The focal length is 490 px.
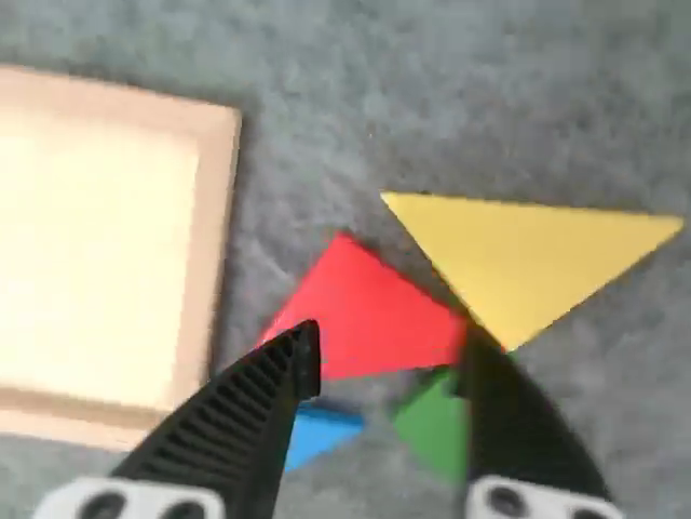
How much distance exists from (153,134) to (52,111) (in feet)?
0.092

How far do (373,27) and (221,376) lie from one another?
111 millimetres

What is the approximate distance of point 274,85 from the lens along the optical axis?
0.500 ft

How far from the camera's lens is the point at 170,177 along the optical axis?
15.6 cm

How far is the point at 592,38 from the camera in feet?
0.499

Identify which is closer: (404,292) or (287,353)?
(287,353)

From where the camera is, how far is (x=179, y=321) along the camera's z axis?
6.61 inches

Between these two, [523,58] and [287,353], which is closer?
[287,353]

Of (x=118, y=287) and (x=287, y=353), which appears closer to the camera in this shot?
(x=287, y=353)

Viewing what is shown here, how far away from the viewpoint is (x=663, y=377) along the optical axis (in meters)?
0.181

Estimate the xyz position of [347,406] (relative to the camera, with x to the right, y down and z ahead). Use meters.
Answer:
(-0.003, 0.054, 0.181)

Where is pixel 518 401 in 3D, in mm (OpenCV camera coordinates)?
(33, 28, 98)

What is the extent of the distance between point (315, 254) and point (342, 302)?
19mm

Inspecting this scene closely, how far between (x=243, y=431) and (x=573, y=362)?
13.5 cm

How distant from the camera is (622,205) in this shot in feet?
0.542

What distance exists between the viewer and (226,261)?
165 millimetres

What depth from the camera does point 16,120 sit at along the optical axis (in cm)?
15.1
